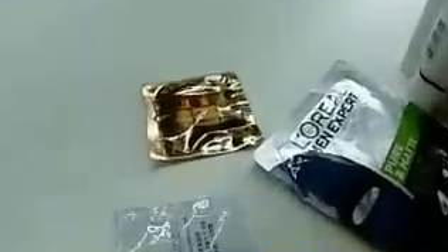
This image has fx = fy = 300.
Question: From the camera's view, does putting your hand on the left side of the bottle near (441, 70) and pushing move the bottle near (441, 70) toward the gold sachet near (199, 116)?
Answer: no

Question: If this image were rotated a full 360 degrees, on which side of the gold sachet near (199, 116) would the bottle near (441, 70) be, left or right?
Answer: right

